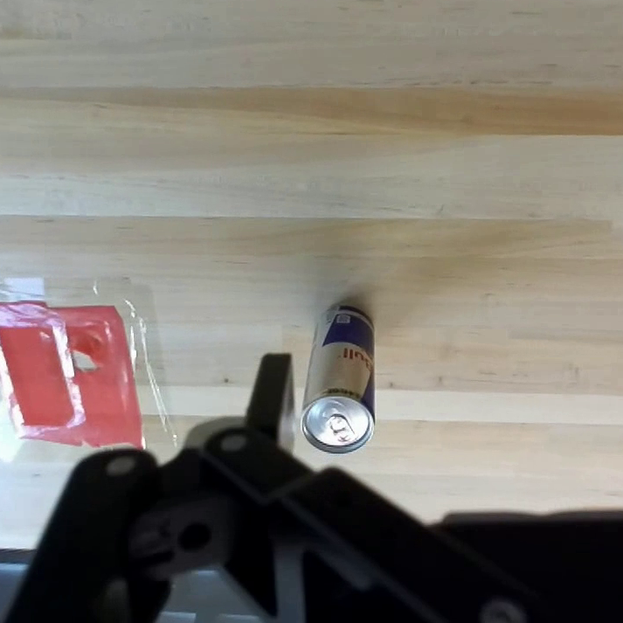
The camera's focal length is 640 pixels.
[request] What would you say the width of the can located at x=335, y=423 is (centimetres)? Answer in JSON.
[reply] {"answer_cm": 5}
